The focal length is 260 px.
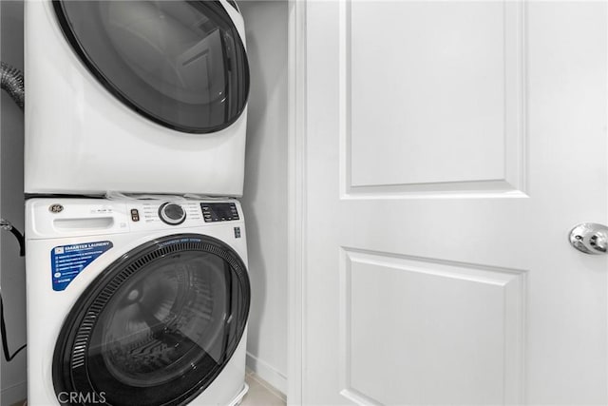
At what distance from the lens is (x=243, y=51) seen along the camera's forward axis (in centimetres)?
102

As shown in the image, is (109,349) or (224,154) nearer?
(109,349)

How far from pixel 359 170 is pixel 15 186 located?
122 cm

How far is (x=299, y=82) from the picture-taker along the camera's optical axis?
1.01 m

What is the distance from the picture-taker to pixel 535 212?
0.59m

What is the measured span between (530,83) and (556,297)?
48cm

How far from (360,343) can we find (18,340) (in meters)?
1.23

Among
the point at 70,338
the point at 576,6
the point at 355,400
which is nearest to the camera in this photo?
the point at 576,6

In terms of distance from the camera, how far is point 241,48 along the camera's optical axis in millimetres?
1007

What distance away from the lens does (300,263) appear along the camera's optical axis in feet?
3.34

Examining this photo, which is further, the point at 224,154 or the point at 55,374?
the point at 224,154

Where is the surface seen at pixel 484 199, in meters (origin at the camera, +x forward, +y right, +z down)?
(0.65, 0.45, -0.01)

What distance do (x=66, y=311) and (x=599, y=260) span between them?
1200mm

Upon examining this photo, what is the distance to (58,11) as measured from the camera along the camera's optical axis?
2.05 feet

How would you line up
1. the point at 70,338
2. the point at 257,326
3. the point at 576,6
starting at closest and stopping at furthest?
the point at 576,6
the point at 70,338
the point at 257,326

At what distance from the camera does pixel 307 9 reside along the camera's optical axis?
97 cm

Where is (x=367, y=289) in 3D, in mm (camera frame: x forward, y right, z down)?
(863, 208, 285)

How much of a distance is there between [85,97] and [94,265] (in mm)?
436

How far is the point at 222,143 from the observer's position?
0.96 metres

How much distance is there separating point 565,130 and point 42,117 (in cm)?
120

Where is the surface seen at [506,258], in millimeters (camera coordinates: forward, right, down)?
(628, 487, 132)

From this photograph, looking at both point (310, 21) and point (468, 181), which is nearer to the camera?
point (468, 181)

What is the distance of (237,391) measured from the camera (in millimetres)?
1061
